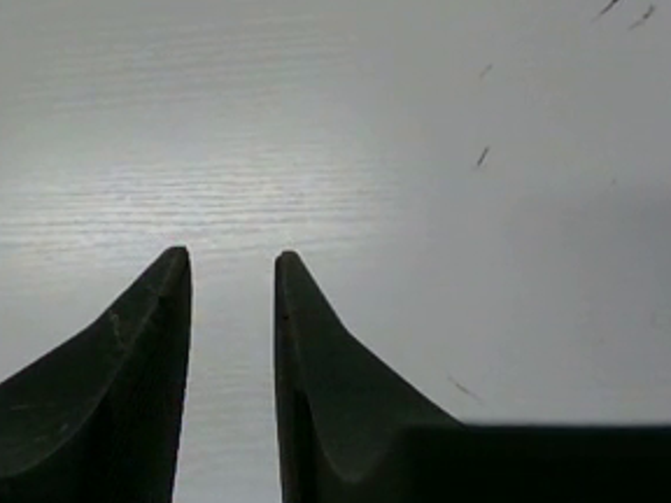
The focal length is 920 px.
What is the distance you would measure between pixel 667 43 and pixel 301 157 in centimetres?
15.7

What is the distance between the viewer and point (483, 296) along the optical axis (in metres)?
0.391

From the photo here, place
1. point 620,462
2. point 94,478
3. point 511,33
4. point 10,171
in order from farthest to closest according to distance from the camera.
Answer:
point 10,171
point 511,33
point 94,478
point 620,462

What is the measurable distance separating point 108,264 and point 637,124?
0.780 feet

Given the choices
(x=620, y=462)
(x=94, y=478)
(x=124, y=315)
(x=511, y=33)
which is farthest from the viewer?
(x=511, y=33)

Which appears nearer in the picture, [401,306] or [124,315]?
[124,315]

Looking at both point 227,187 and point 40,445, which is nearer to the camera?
point 40,445

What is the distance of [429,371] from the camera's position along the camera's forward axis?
0.397 metres

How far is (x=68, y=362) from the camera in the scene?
9.8 cm

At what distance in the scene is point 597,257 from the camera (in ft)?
1.252

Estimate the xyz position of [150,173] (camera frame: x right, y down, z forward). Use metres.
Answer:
(-0.085, -0.036, 0.413)

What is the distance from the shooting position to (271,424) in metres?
0.411

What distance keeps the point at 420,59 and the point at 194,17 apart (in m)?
0.104

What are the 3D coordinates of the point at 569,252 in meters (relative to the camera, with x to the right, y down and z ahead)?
(0.095, 0.000, 0.383)

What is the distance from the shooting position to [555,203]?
1.256 feet

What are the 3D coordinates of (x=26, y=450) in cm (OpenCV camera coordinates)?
(-2.5, 1.6, 7.3)

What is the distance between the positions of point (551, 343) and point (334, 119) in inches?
5.09

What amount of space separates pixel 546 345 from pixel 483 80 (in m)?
0.112

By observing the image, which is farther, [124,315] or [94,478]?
[124,315]

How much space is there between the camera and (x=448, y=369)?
395mm

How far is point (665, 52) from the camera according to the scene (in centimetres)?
37.1

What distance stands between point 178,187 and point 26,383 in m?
0.325

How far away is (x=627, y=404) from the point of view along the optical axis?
15.12 inches
